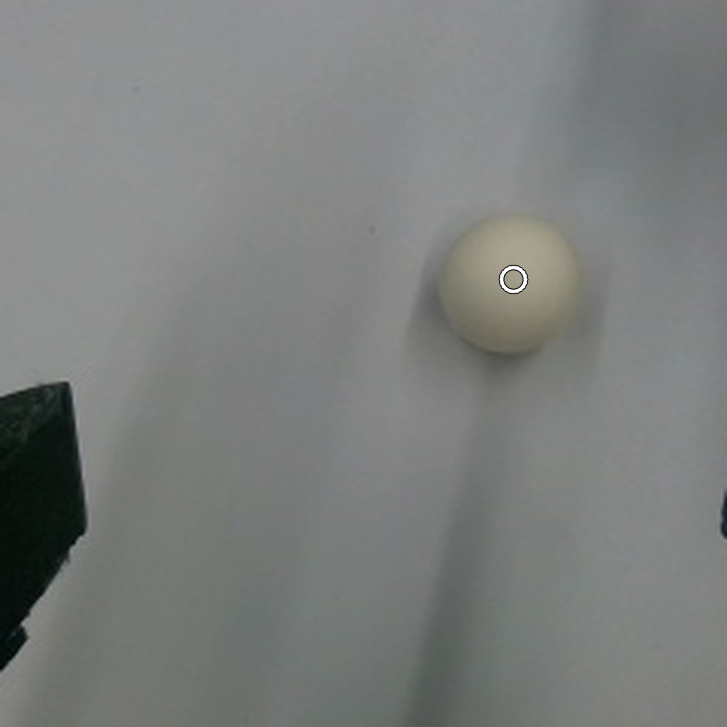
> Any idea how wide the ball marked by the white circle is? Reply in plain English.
Maybe 3.9 cm.
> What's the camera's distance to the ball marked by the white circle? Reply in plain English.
It's about 17.9 cm away.
